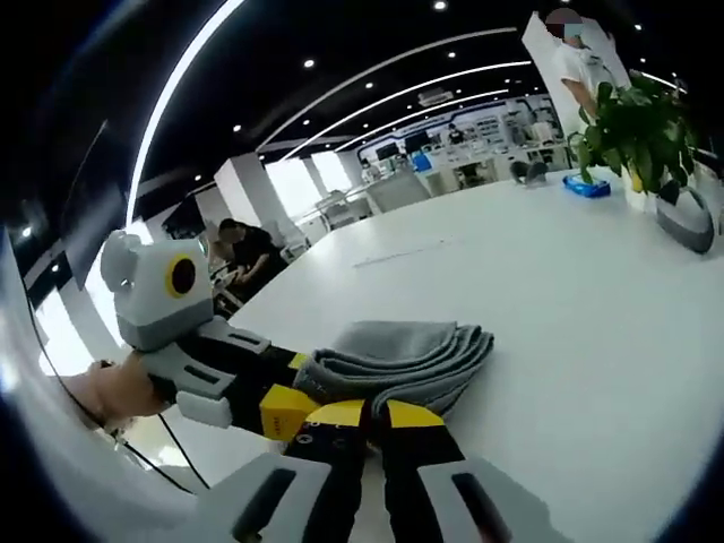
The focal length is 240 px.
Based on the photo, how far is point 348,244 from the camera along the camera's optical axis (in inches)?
34.32

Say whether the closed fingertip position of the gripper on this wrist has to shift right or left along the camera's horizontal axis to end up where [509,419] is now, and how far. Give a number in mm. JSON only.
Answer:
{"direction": "right", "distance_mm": 101}

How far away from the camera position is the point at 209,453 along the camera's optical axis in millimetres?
211

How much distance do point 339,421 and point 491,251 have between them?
406 millimetres

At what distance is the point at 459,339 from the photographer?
0.589 feet

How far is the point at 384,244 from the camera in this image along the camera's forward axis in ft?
2.254

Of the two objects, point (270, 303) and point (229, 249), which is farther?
point (229, 249)

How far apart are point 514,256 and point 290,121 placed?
424.5 cm

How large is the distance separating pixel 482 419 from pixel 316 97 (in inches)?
164.59

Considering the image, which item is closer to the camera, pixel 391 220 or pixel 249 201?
pixel 391 220

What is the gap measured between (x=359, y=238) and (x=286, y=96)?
322.4 centimetres

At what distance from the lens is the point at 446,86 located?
11.664ft

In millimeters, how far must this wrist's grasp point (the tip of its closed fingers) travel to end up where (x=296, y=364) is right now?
61

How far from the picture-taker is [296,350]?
376 mm

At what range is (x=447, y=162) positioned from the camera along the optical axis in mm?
2547

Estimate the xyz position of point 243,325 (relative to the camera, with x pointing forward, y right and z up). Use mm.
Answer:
(604, -357, -113)

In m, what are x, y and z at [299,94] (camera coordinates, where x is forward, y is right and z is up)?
(2.564, -1.038, 2.805)

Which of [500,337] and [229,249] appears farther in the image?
[229,249]

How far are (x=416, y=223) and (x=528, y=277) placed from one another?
1.711 feet

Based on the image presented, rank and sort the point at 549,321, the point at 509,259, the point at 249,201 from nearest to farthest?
the point at 549,321
the point at 509,259
the point at 249,201

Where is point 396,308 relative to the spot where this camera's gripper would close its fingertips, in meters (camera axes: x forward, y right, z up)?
(0.242, 0.030, 0.020)

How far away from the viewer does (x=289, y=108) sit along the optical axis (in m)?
2.811

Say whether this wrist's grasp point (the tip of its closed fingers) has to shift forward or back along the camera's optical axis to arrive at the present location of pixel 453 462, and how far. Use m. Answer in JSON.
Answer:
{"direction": "back", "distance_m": 0.070}

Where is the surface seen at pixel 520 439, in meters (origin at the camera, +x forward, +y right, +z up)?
(0.125, 0.114, -0.116)

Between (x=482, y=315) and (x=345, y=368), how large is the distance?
0.676ft

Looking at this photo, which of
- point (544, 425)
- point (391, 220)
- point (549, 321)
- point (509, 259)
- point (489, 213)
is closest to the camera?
point (544, 425)

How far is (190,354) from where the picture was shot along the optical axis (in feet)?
0.415
